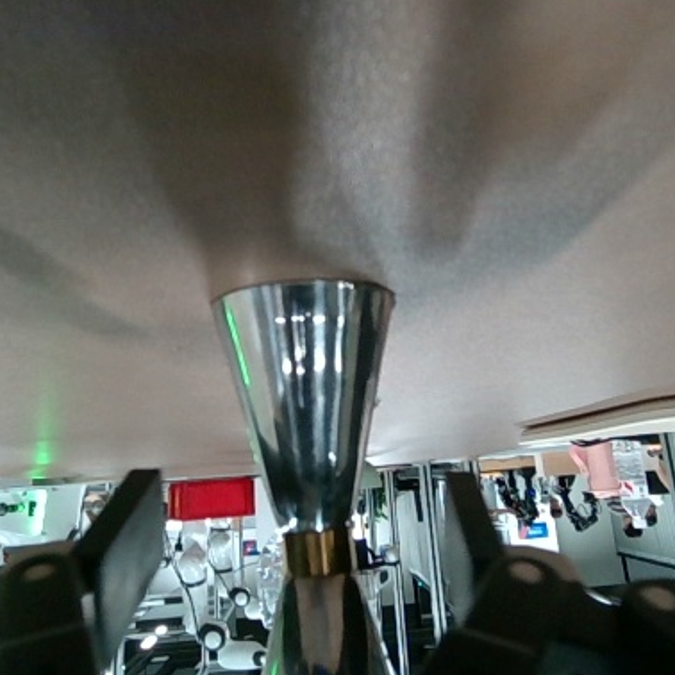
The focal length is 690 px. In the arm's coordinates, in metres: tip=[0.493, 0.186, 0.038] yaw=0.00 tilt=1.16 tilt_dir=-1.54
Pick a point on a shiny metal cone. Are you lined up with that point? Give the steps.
Shiny metal cone: pixel (304, 384)
Where the gripper would land if it went straight down: (287, 332)
Gap right in the picture: about 0.006 m
Gap up in the picture: about 0.035 m (measured parallel to the ground, though from here the point appears below the landing spot)
Picture right, in the arm's axes = (cos(yaw), sin(yaw)) = (cos(0.00), sin(0.00)) = (1.000, 0.000)
Picture up, in the arm's axes = (-sin(yaw), cos(yaw)) = (0.000, 1.000)
Move = gap right * picture right + gap up * picture up = 0.006 * (1.000, 0.000) + 0.035 * (0.000, 1.000) = (0.006, 0.035) m
Target = tip + move = (0.493, 0.186) + (0.006, 0.035) = (0.499, 0.221) m
Distance to move = sqrt(0.006^2 + 0.035^2) = 0.036 m
Lined up (within 0.02 m)? 0.036 >= 0.02, so no
